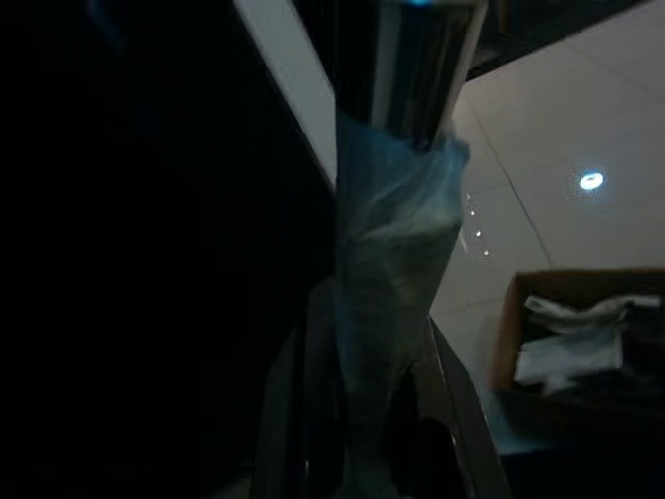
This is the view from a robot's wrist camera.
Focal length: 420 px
**Question:** Estimate depth: point [375, 426]. Answer in millimetres. Leave out the unit.
**Answer:** 73

**Question:** Estimate depth: point [528, 281]. Answer in millimetres. Leave out the unit.
**Answer:** 855

**Question:** Estimate depth: point [575, 296]. Answer in millimetres. Leave out the unit.
**Answer:** 823

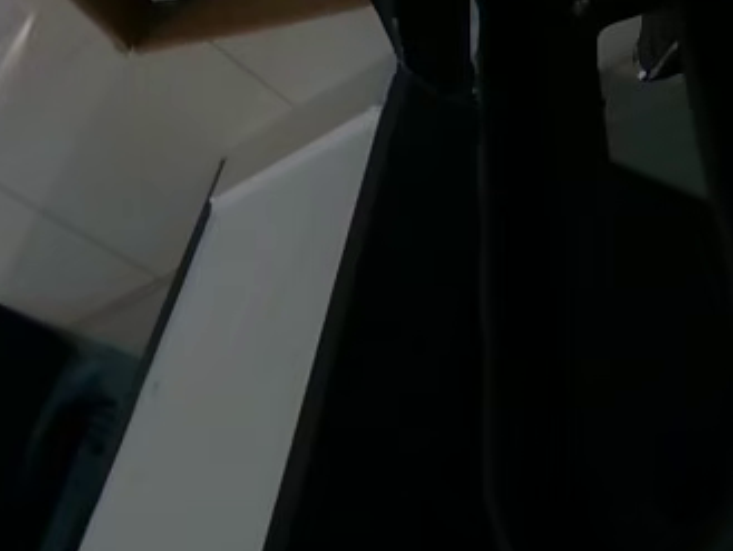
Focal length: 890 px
**Question:** Estimate depth: point [116, 39]. Answer in millimetres. Leave out the unit.
**Answer:** 787

**Question:** Estimate depth: point [181, 12]. Answer in millimetres. Leave out the unit.
**Answer:** 799

**Question:** Estimate depth: point [304, 364]. Answer in millimetres. Leave out the unit.
**Answer:** 796

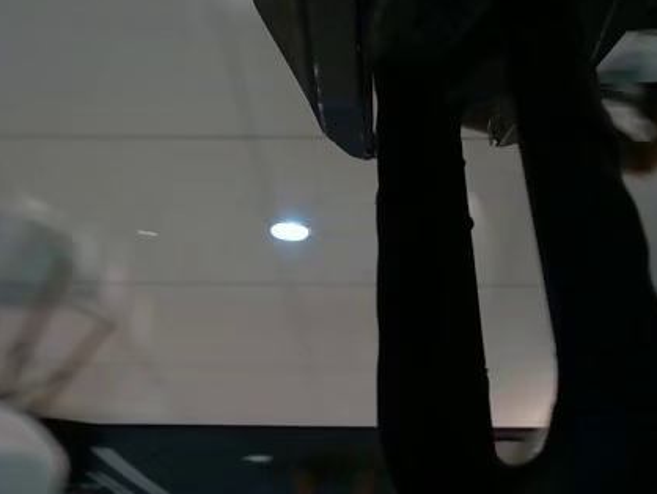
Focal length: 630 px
**Question:** Estimate depth: point [450, 21]. Answer in millimetres. Leave out the unit.
**Answer:** 63

**Question:** Estimate depth: point [572, 483]. Answer in millimetres. Leave out the unit.
**Answer:** 66

**Question:** Estimate depth: point [653, 71]. Answer in millimetres. Leave out the unit.
**Answer:** 790

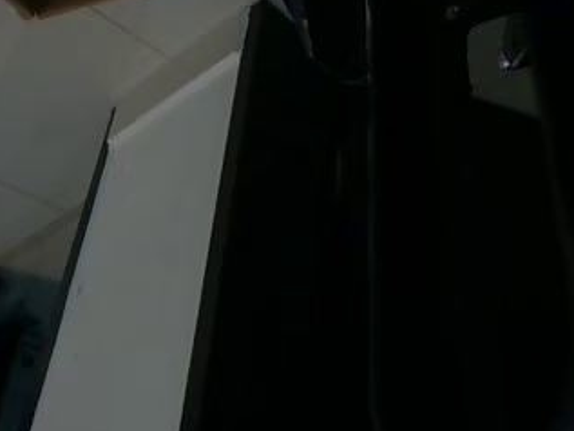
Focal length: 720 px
**Question:** Estimate depth: point [118, 189]. Answer in millimetres. Leave out the unit.
**Answer:** 1018

**Question:** Estimate depth: point [234, 151]. Answer in millimetres. Leave out the unit.
**Answer:** 844

**Question:** Estimate depth: point [196, 270]. Answer in millimetres. Leave out the unit.
**Answer:** 813

